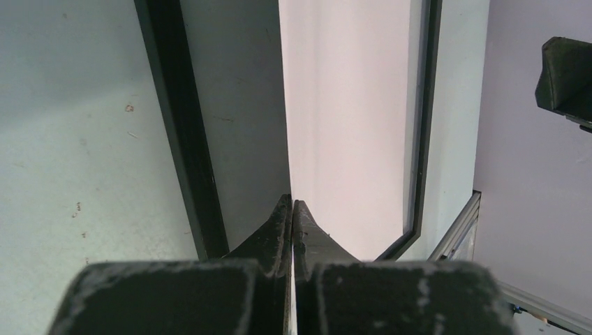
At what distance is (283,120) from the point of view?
23.4cm

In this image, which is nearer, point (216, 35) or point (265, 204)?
point (216, 35)

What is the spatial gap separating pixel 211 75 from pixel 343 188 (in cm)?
18.1

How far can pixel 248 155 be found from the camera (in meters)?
0.218

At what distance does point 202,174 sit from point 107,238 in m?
0.062

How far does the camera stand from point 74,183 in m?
0.148

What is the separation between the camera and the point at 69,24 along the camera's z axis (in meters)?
0.132

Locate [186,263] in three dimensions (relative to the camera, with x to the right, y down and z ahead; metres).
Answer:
(-0.013, 0.011, 0.034)

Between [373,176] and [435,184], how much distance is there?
0.693 feet

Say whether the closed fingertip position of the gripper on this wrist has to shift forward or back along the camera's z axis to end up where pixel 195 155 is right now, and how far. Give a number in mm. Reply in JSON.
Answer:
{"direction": "forward", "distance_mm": 32}

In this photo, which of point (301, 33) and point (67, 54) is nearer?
point (67, 54)

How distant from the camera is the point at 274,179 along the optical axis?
24.2 centimetres

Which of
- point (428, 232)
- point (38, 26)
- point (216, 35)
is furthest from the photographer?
point (428, 232)

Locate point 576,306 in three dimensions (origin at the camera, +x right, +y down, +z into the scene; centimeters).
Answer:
(66.4, 32.6, 70.9)

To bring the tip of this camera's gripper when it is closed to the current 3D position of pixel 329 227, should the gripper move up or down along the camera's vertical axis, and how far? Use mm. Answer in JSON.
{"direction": "down", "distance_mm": 43}

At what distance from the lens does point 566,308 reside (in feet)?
2.373

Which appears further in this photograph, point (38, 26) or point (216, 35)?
point (216, 35)

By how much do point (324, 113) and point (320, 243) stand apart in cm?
19.2

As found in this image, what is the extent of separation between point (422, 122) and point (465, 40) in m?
0.165

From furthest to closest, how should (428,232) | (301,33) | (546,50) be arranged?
(428,232) > (546,50) > (301,33)

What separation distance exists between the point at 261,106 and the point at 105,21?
103 millimetres

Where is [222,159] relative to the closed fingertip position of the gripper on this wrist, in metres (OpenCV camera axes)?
(-0.049, -0.024, 0.054)

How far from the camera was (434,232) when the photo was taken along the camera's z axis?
1.846ft

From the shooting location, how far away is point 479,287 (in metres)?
0.032

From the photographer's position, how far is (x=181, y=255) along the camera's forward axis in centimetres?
19.9

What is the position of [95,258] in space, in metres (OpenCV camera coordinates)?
(-0.110, 0.049, 0.162)

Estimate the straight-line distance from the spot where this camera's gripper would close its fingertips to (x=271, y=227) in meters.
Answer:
0.048
